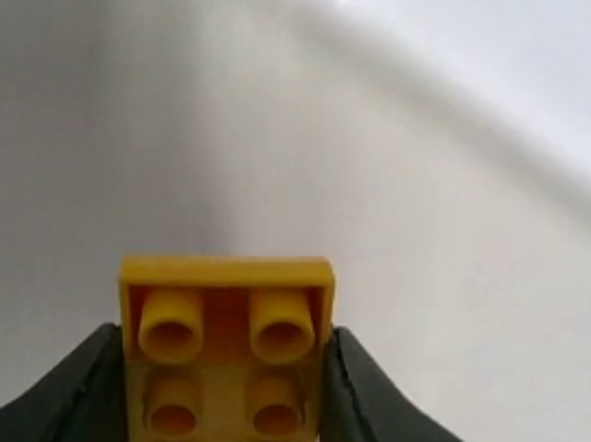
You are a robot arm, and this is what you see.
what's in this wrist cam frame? A yellow-orange toy brick with round hollow tubes facing the camera sits between two dark gripper fingers, against a blurry pale background.
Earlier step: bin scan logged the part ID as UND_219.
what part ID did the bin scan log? The bin scan logged part ID UND_219.
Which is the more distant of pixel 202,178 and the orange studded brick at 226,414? Pixel 202,178.
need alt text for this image Yellow-orange plastic brick between dark gripper fingers in front of a blurred whitish surface.
